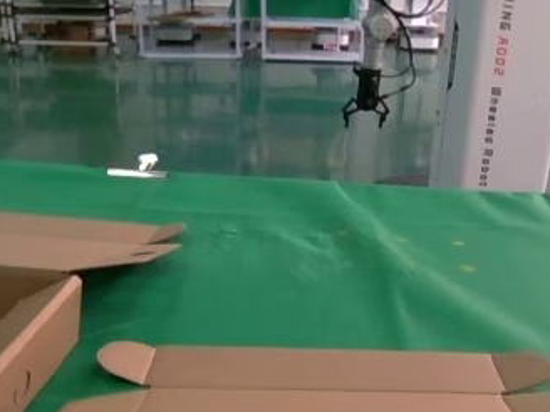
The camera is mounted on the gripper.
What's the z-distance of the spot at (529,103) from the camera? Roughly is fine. 1.5 m
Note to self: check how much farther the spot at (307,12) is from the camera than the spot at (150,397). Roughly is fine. 4.1 m
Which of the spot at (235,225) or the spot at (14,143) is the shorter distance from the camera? the spot at (235,225)
